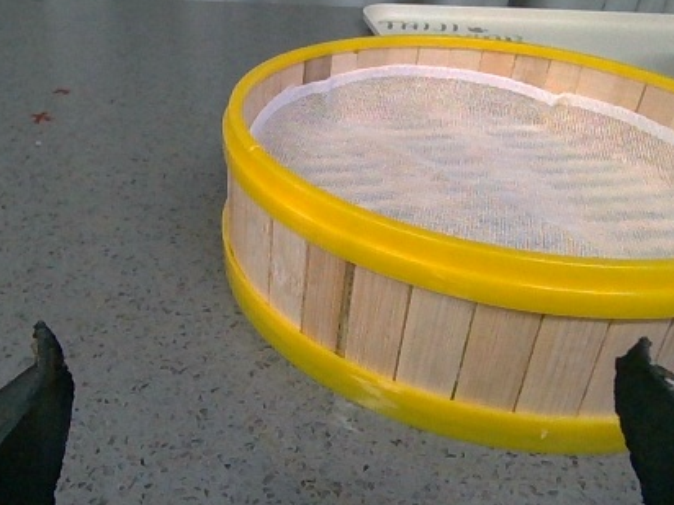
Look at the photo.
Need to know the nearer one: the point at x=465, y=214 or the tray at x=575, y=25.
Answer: The point at x=465, y=214.
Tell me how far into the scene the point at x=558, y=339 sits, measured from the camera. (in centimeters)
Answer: 18.0 cm.
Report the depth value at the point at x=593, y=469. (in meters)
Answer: 0.200 m.
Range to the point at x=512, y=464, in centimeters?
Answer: 19.9 cm.
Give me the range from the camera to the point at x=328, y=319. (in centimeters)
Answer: 20.5 cm.
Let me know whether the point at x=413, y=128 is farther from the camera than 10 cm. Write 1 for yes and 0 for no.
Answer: 1
